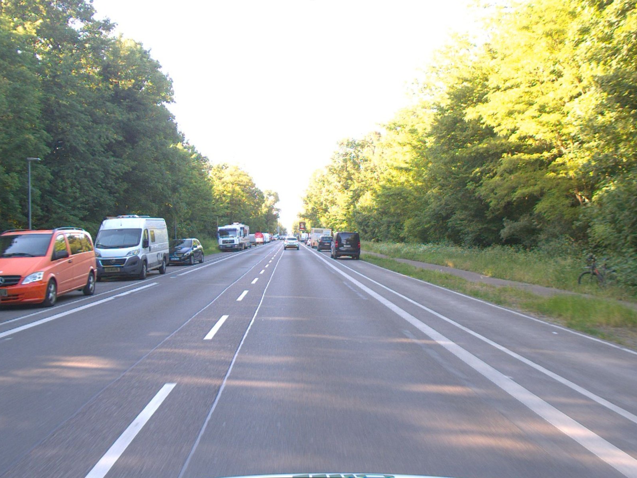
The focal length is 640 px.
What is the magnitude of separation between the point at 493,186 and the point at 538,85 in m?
5.51

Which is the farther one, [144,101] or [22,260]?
[144,101]

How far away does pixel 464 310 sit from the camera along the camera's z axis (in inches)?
554

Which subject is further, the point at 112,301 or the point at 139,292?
the point at 139,292

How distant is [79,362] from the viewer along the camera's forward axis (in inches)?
315

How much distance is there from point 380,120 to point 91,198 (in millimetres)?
28261

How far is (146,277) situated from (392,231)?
131ft

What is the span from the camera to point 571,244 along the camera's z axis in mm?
24778

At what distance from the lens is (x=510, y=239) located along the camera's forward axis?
3554 cm

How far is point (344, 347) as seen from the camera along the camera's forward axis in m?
8.95

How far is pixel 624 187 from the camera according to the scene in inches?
770

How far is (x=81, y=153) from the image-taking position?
38225 mm

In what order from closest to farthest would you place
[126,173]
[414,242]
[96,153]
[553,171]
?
[553,171] < [96,153] < [126,173] < [414,242]

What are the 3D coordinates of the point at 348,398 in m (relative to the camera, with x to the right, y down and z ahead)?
(0.29, 1.44, 6.11)

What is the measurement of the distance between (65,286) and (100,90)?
33.9 m

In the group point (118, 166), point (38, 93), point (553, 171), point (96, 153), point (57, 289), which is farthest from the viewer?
point (118, 166)

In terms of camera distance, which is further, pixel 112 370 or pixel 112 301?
pixel 112 301

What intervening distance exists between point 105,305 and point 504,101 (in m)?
19.1

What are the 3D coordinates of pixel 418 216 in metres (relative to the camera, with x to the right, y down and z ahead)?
(8.34, -1.81, 53.57)

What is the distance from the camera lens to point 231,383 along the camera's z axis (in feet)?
22.2

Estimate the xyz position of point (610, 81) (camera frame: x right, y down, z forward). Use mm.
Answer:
(8849, -4548, 19620)

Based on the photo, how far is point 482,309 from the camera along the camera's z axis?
14.3 m

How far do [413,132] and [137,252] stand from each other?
35.8 meters
